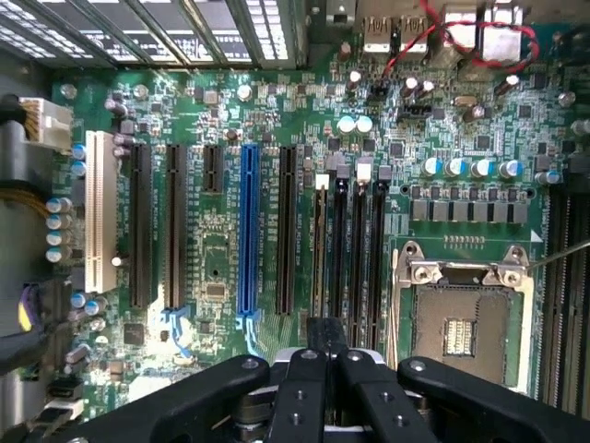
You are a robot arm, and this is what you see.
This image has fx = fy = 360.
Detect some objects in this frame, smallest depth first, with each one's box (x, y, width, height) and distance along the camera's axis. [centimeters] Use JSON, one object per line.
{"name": "white power connector", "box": [19, 98, 54, 57], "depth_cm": 18.1}
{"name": "green motherboard", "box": [53, 54, 522, 364], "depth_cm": 19.6}

